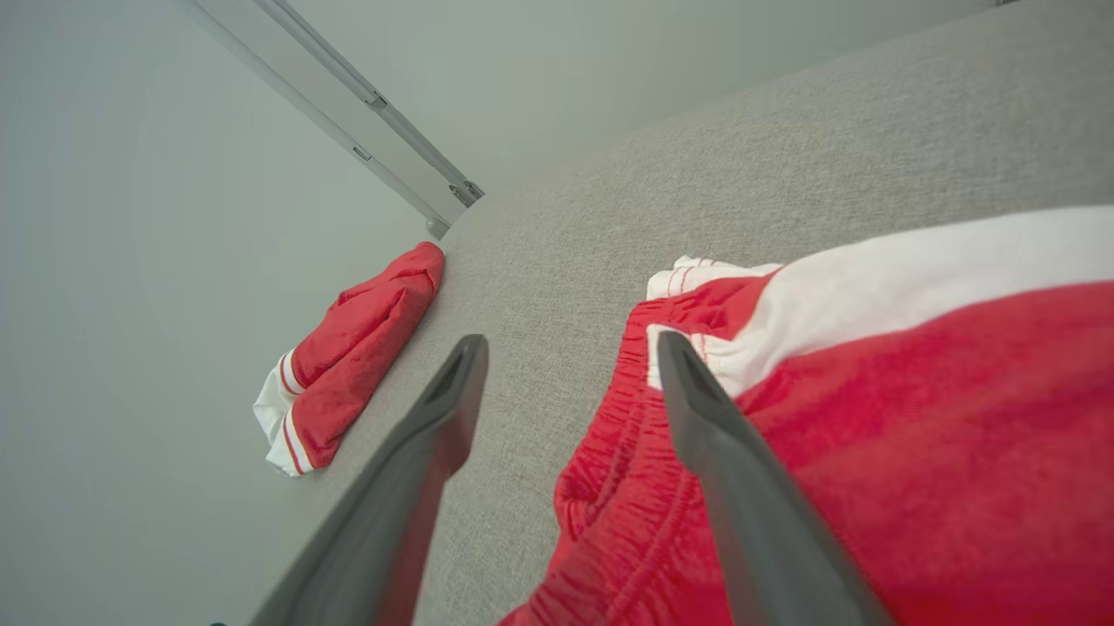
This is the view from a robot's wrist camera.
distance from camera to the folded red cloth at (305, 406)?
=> It's 36.2 cm away.
